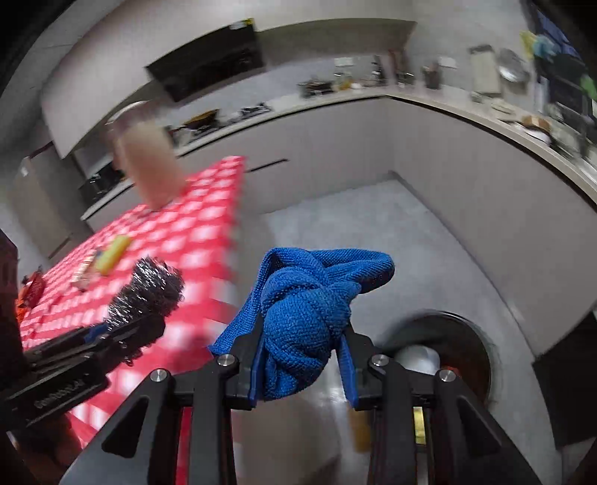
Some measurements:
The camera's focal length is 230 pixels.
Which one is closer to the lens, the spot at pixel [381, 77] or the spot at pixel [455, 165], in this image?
spot at pixel [455, 165]

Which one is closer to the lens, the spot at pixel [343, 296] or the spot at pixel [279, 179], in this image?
spot at pixel [343, 296]

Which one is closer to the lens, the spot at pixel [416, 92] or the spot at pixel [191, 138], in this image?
spot at pixel [416, 92]

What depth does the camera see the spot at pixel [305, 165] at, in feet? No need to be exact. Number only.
6

